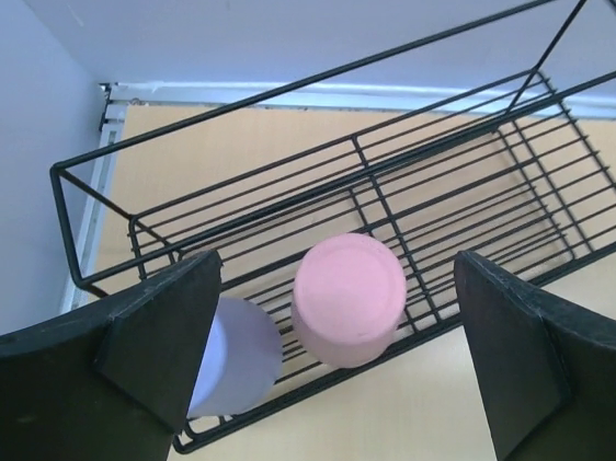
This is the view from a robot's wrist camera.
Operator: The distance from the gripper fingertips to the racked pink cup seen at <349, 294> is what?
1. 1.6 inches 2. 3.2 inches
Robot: 2
